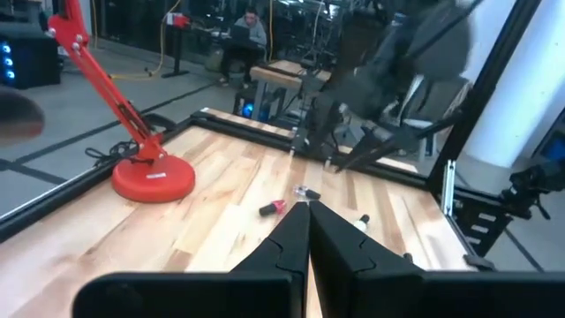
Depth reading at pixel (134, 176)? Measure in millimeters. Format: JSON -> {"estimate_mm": 516}
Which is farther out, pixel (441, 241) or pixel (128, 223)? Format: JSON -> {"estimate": "pixel (441, 241)"}
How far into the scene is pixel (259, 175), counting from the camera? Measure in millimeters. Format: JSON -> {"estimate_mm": 680}
